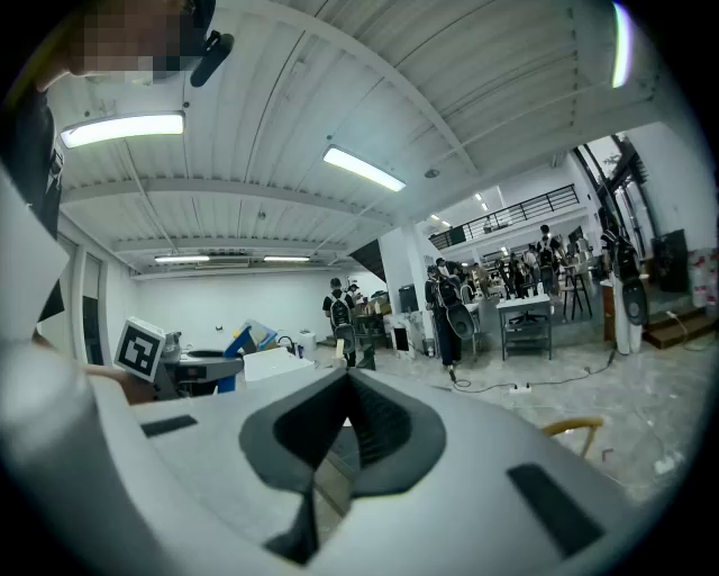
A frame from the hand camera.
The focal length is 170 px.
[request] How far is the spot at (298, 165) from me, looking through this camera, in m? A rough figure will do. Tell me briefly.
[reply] The spot at (298, 165) appears at a camera distance of 1.74 meters.
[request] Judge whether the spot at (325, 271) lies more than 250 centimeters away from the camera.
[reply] Yes.
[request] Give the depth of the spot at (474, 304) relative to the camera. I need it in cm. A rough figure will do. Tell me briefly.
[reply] The camera sees the spot at (474, 304) at a depth of 227 centimeters.
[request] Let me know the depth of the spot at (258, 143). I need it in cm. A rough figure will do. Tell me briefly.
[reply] The distance from the camera to the spot at (258, 143) is 129 centimeters.
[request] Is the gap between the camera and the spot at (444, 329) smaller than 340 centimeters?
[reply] Yes.
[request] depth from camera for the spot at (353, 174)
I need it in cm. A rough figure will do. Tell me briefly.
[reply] The distance between the lens and the spot at (353, 174) is 207 centimeters.
